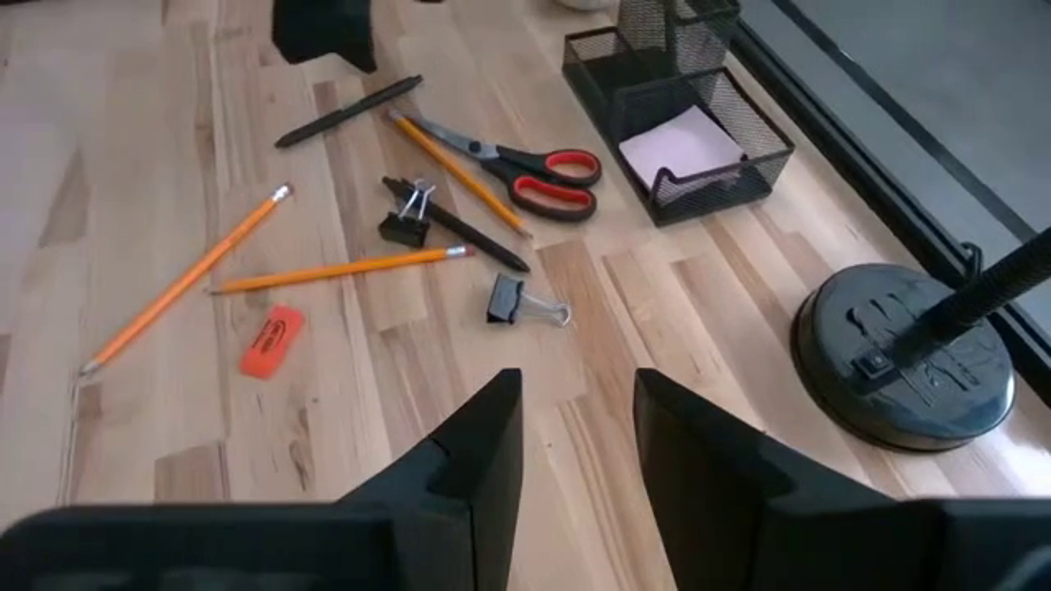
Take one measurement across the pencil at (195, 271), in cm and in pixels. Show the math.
Actual size ≈ 18.4 cm
Opposite edges: (83, 375), (290, 185)
Size in the image = √((290 - 83)² + (375 - 185)²) = 281 px
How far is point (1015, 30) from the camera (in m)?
2.054
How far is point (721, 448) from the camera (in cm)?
7.0
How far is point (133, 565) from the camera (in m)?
0.036
